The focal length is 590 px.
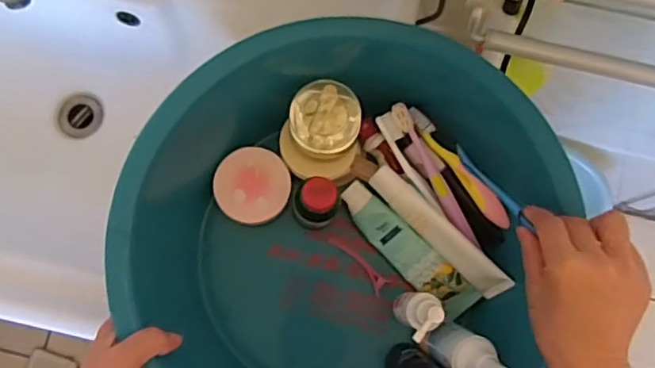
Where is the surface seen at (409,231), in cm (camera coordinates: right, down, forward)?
(7.9, 4.6, 57.1)

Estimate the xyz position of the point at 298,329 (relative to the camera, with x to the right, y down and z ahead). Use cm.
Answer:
(-2.9, 14.6, 59.5)

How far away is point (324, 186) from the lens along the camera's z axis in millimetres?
500

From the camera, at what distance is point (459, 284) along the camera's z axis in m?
0.573

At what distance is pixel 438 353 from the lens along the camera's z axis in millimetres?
522

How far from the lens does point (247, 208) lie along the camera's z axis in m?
0.572

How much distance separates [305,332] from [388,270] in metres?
0.104

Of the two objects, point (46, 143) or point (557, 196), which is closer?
point (557, 196)

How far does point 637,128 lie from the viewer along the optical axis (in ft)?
4.653

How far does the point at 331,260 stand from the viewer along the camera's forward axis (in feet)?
1.948

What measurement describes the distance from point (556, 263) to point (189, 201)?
0.330 m

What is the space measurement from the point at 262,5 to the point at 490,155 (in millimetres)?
324

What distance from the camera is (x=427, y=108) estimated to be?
1.854 feet

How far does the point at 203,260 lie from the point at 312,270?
109mm

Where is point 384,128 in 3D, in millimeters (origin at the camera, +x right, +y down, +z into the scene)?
(53, -51, 551)

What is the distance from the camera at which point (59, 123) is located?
82.1 cm

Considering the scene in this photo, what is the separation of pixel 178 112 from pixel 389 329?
0.290 m

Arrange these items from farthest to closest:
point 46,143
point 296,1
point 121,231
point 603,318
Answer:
1. point 46,143
2. point 296,1
3. point 121,231
4. point 603,318

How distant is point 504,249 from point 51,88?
632 millimetres

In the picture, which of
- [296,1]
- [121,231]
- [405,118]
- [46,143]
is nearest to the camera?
[121,231]

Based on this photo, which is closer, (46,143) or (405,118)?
(405,118)

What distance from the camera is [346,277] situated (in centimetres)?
59.2

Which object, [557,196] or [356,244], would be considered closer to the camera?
[557,196]
